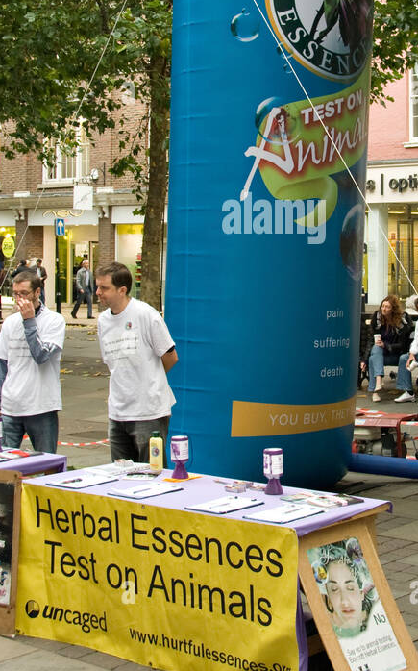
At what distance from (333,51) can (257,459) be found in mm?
3018

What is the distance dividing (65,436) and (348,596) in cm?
758

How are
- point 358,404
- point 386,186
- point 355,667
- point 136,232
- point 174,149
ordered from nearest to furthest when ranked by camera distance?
point 355,667, point 174,149, point 358,404, point 386,186, point 136,232

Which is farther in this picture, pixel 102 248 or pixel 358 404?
pixel 102 248

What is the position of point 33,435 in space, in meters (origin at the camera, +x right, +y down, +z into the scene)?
(-1.19, 0.67, 7.84)

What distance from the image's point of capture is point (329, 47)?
8120mm

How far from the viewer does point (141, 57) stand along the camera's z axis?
18.3 m

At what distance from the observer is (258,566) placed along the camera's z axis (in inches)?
201

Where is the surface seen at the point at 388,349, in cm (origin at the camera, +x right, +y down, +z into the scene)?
(241, 19, 1517)

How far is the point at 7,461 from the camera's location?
22.0 ft

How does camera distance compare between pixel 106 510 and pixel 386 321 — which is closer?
pixel 106 510

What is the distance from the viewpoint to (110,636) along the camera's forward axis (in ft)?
19.2

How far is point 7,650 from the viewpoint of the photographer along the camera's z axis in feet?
19.8

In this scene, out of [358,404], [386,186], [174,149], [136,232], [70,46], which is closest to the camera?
[174,149]

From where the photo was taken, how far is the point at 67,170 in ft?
133

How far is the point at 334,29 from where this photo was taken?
814 centimetres

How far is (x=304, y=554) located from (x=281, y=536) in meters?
0.13

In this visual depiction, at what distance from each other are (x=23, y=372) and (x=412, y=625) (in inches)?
122

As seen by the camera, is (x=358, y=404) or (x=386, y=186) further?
(x=386, y=186)

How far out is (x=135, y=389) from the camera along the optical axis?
7416 mm

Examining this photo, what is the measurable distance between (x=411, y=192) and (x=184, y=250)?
25116mm

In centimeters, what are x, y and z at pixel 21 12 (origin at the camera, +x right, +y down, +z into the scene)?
(-273, -471, 1645)

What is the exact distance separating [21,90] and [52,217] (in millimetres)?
23989
